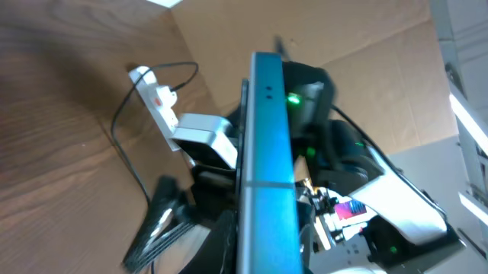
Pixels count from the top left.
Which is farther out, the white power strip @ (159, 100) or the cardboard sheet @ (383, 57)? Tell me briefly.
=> It would be the cardboard sheet.
